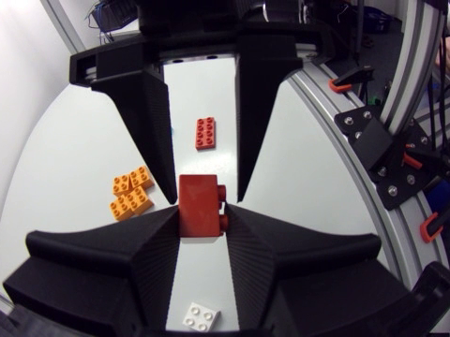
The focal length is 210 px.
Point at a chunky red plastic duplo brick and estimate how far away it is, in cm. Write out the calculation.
Location: (198, 196)
Opposite edges: (202, 174), (202, 237)
Span in pixels = 237 - 174 = 63 px
Physical span ~ 3.6 cm
Depth = focal length * physical span / span in pixels = 210 * 3.6 / 63 = 12.0 cm
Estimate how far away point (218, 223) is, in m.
0.114
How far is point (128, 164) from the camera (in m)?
0.379
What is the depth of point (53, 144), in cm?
51.9
